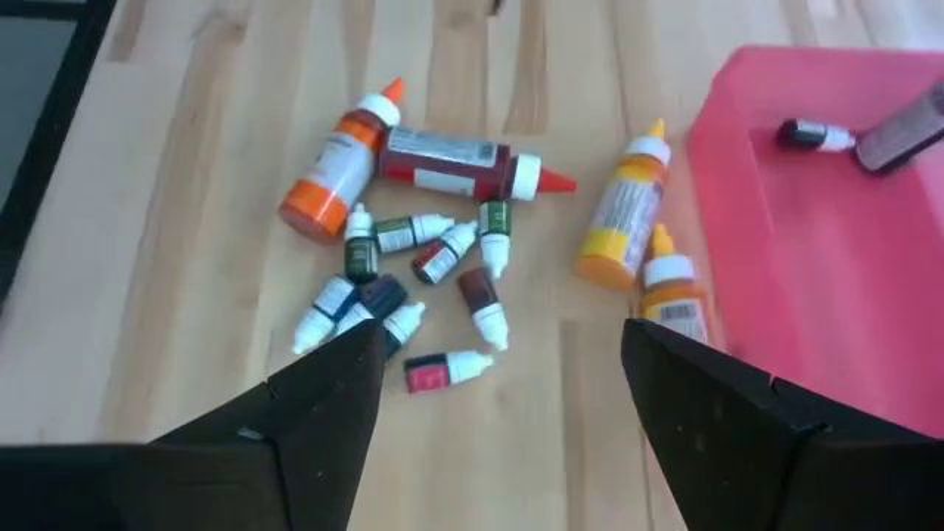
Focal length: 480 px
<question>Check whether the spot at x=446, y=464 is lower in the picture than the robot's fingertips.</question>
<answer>yes</answer>
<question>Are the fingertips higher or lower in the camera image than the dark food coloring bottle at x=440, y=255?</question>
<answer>lower</answer>
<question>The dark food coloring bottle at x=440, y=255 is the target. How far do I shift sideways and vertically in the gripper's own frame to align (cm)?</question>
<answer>left by 2.8cm, then down by 3.8cm</answer>
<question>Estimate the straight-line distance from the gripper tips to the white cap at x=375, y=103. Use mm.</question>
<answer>approx. 231mm</answer>
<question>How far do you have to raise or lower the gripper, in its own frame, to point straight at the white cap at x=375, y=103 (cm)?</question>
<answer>up by 4.4cm</answer>
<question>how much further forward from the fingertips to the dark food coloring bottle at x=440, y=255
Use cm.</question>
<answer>approx. 16.6cm</answer>
